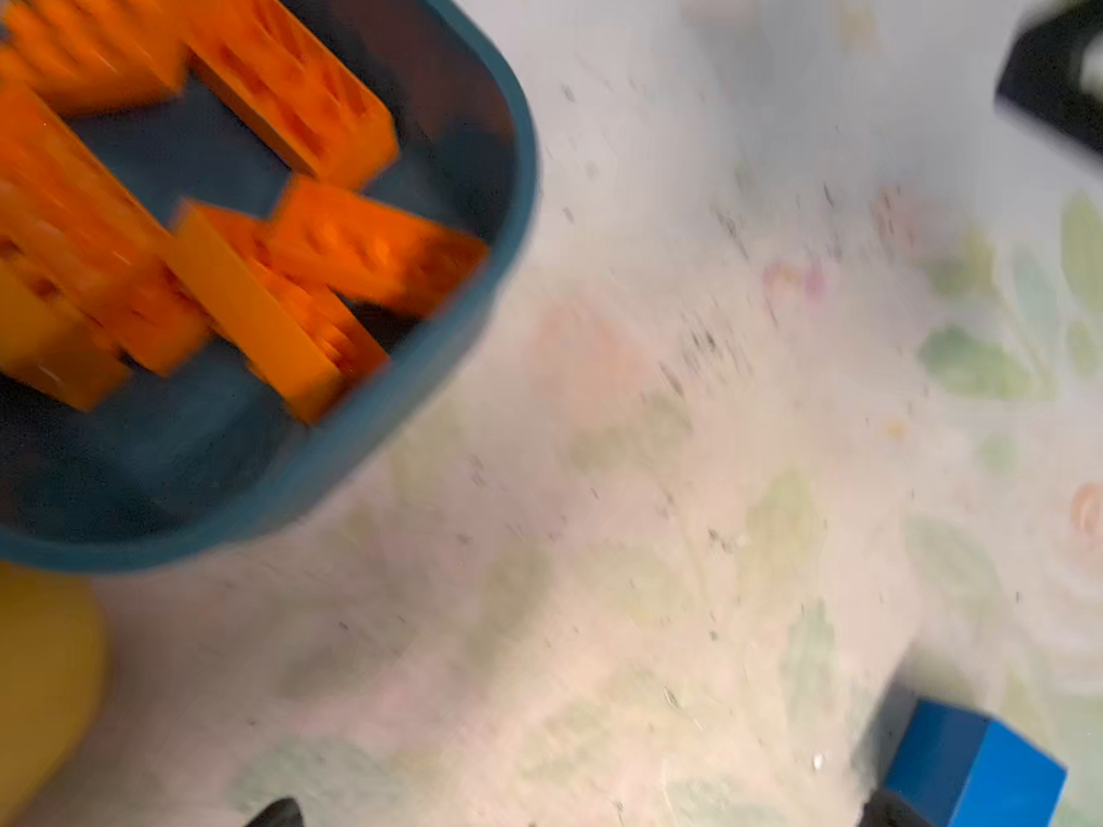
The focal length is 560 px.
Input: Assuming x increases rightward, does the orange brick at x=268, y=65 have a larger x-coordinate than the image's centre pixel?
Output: no
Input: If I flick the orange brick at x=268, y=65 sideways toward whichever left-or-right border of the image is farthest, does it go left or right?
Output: right
